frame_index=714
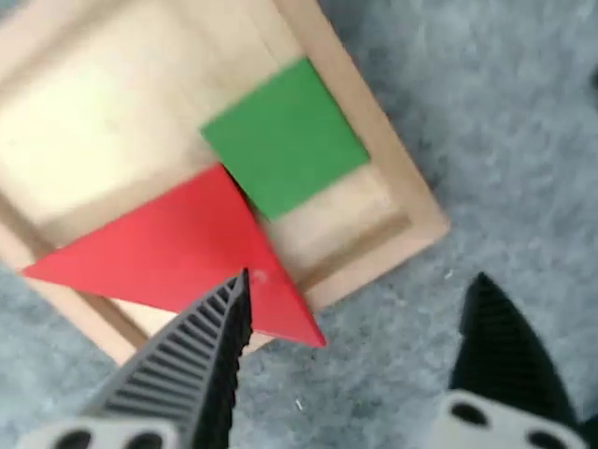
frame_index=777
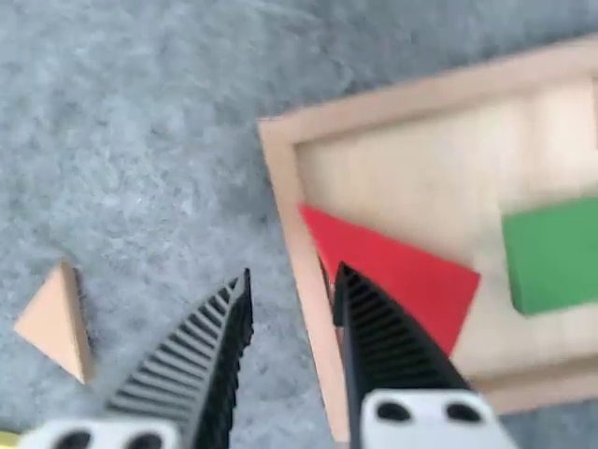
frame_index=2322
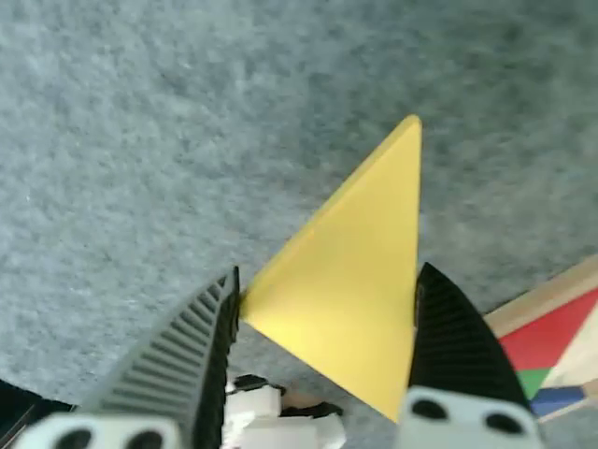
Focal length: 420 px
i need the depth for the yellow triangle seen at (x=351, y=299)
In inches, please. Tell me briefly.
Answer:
Roughly 4.6 in.
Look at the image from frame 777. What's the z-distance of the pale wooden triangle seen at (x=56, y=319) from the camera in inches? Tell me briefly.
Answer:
I'd estimate 5.8 in.
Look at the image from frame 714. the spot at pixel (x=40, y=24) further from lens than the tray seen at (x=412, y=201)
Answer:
No.
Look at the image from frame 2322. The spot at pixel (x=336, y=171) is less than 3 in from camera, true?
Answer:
No.
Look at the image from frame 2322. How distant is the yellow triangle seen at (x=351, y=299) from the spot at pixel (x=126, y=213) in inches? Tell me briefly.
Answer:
roughly 4.3 in
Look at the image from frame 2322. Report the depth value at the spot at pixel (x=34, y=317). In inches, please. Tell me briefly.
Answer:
I'd estimate 9.5 in.
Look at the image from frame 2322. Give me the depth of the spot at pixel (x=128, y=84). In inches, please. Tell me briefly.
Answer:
That's 5.5 in.
